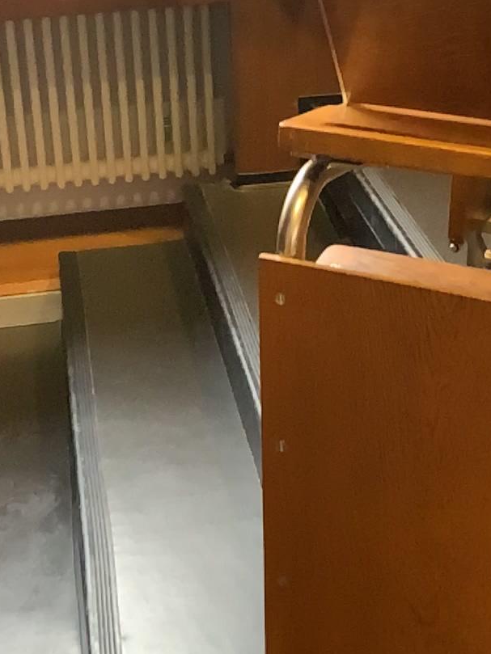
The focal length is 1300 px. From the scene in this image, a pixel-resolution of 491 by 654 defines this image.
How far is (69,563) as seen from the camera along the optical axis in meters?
2.37

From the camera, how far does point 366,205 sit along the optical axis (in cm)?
227

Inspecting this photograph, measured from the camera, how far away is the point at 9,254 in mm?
3367

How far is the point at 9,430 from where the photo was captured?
280cm

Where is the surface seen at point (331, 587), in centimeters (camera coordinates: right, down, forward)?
(8, 24, 124)

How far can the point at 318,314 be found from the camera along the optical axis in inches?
43.8

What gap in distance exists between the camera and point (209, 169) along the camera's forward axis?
3.28 m

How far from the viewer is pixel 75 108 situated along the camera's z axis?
11.1ft

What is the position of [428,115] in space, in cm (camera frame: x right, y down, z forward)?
(16, -19, 114)

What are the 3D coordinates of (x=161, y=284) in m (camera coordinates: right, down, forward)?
(-0.20, -0.10, 3.10)

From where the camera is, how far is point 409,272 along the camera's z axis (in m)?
1.07

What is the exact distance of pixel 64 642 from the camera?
2.20 metres
